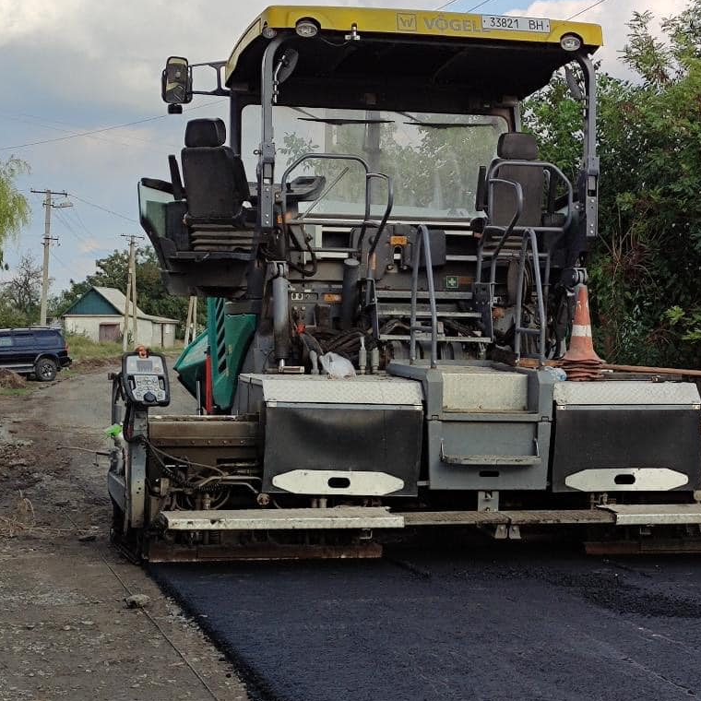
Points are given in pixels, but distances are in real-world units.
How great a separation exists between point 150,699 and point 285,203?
407 cm

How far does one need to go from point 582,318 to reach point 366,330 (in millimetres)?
1369

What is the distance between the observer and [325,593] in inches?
332

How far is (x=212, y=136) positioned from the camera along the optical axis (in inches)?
402

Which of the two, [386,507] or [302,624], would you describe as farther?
[386,507]

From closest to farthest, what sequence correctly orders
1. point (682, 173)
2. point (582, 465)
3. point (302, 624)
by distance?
point (302, 624) < point (582, 465) < point (682, 173)

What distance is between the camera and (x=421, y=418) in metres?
8.94

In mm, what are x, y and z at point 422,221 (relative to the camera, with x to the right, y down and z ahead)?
(437, -770, 10030)

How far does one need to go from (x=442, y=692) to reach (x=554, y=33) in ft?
15.6

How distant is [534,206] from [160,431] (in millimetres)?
2663

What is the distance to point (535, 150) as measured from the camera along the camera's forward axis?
33.4 feet

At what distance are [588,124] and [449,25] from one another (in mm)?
977

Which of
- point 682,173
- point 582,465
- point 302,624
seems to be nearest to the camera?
point 302,624

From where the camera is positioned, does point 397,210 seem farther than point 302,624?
Yes

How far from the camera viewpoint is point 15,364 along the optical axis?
152ft

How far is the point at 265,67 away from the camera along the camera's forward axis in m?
9.66

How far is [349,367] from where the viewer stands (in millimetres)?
9597

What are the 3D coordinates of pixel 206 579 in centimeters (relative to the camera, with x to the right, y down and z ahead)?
(-76, 122, 895)

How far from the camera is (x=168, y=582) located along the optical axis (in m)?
8.96

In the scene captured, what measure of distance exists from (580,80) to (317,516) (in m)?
3.15

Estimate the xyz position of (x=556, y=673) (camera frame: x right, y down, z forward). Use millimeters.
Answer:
(811, 1276, 6510)

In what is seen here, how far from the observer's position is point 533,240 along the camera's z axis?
9.93m
